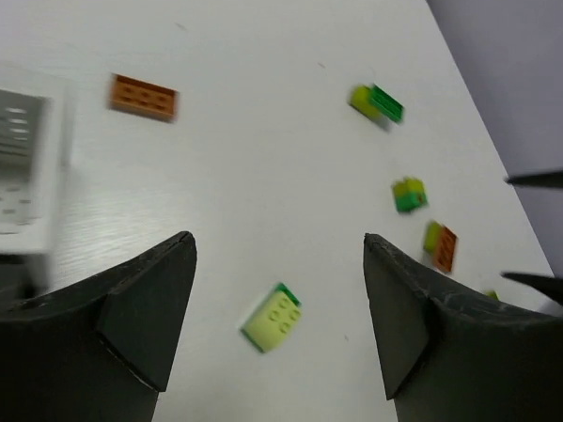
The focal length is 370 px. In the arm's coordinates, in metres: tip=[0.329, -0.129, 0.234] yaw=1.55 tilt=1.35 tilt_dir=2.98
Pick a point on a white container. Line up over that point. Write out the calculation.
White container: pixel (36, 109)
Spot straight below the gripper: (152, 308)
Error right in the image ≈ -0.108 m
Error up in the image ≈ 0.092 m
Image right, in the arm's axes = (cos(yaw), sin(yaw)) = (cos(1.55), sin(1.55)) = (0.021, 1.000)
Image up, in the arm's axes = (-sin(yaw), cos(yaw)) = (-1.000, 0.021)
Move = error right × image right + error up × image up = -0.108 × (0.021, 1.000) + 0.092 × (-1.000, 0.021) = (-0.094, -0.106) m
Target = tip + move = (0.329, -0.129) + (-0.094, -0.106) = (0.235, -0.235) m
Length of the move = √((-0.094)² + (-0.106)²) = 0.142 m
Lined up before moving (within 0.02 m)? 0.142 ≥ 0.02, so no
